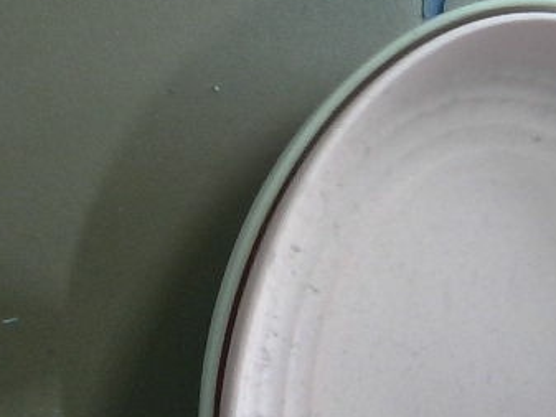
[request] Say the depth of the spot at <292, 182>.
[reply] Its depth is about 211 millimetres.
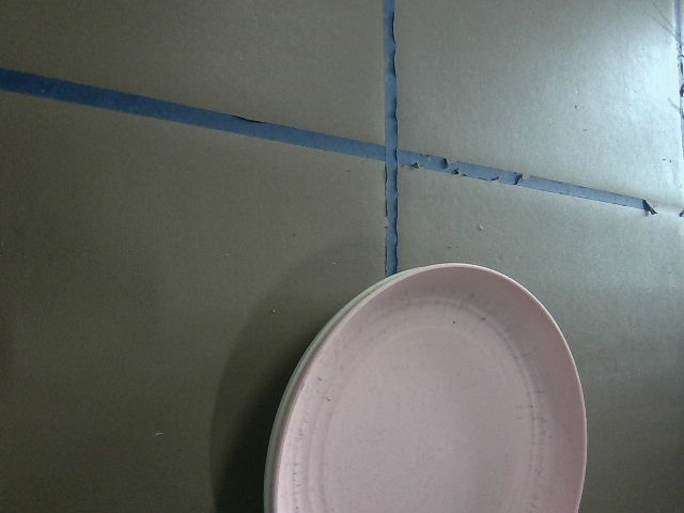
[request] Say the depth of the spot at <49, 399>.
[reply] Its depth is about 215 millimetres.
